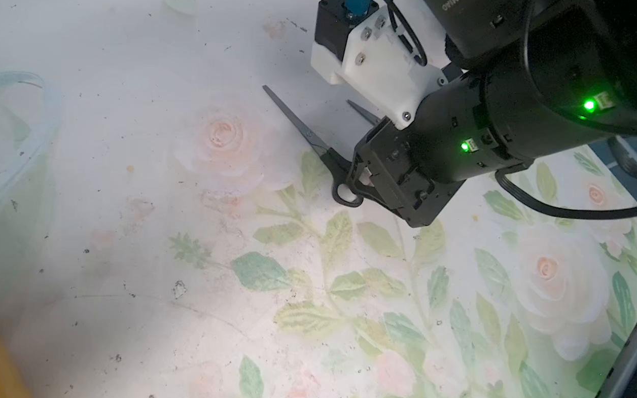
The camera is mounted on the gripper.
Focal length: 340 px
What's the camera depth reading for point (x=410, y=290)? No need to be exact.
~32 cm.

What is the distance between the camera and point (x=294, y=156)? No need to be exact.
~33 cm.

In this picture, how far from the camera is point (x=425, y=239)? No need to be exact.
~34 cm.

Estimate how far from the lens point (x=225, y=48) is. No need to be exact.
~35 cm.

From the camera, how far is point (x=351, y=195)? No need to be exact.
~33 cm.

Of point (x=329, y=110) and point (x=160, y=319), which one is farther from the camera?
Point (x=329, y=110).

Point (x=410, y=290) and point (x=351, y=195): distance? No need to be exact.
~10 cm.

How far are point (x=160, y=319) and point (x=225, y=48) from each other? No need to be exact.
~25 cm.

